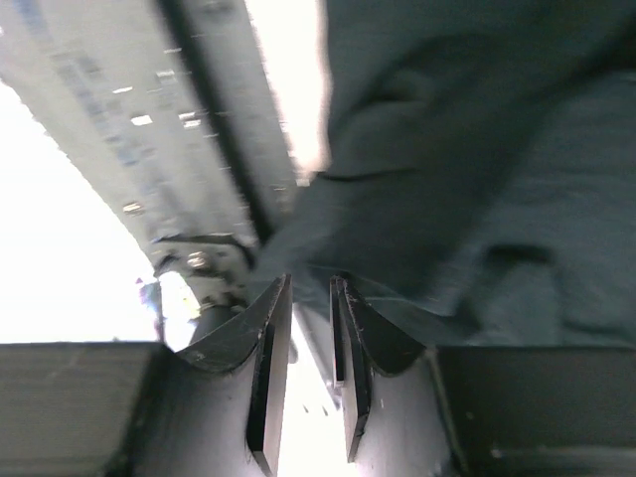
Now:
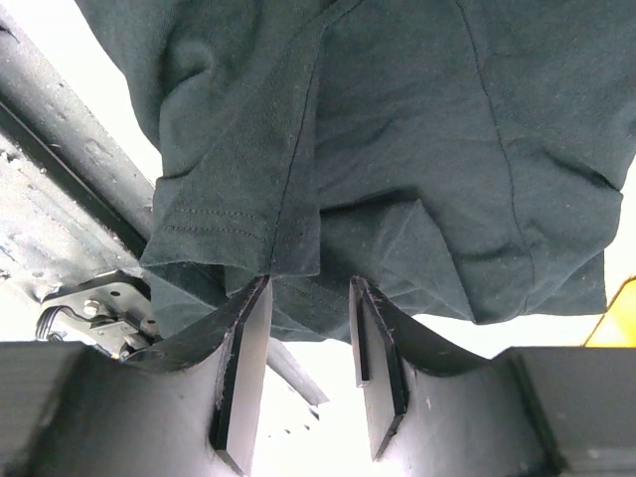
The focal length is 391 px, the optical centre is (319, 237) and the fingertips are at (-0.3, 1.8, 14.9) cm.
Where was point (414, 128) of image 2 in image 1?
[584, 202]
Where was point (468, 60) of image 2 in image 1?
out of view
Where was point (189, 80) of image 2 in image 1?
[395, 104]
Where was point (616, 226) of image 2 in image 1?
out of view
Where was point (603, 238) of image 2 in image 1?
out of view
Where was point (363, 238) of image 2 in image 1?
[486, 283]
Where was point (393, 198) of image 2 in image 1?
[524, 253]
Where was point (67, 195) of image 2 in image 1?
[220, 161]
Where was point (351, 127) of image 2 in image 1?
[529, 187]
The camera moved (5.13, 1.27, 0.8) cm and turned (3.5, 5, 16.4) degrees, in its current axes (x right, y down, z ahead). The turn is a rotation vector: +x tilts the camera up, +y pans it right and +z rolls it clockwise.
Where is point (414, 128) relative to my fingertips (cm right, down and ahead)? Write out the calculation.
Match in image 1: (584, 202)
Lens distortion: small
With the camera's turn undone = (584, 202) rotated by (-3.5, -5, -16.4) degrees = (519, 163)
Shift in x = 519 - 414 = 105 px
Pixels from centre = 519 - 319 = 200 px
Depth = (focal length × move right - pixels from centre × move ahead) / shift = (391 × 5.13 - 200 × 0.8) / 105 = (2005.83 - 160) / 105 = 1845.83 / 105 = 17.6 cm
Right of the camera = (x - centre x) × depth / focal length = (414 - 319) × 17.6 / 391 = 4.3 cm
Down from the camera = (y - centre y) × depth / focal length = (128 - 237) × 17.6 / 391 = -4.9 cm
From the fingertips = (right, down, depth) - fingertips = (4.3, -4.9, 17.6) - (-0.3, 1.8, 14.9) = (4.6, -6.7, 2.7) cm
Is that point where the fingertips would close? no
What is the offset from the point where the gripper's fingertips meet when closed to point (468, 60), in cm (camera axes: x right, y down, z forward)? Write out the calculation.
Match in image 1: out of view, so can't triangulate
Depth by eye ≈ 14.3 cm
Right of the camera = (x - centre x) × depth / focal length = (468 - 319) × 14.3 / 391 = 5.4 cm
Down from the camera = (y - centre y) × depth / focal length = (60 - 237) × 14.3 / 391 = -6.5 cm
From the fingertips = (right, down, depth) - fingertips = (5.4, -6.5, 14.3) - (-0.3, 1.8, 14.9) = (5.7, -8.3, -0.6) cm
Is that point where the fingertips would close? no
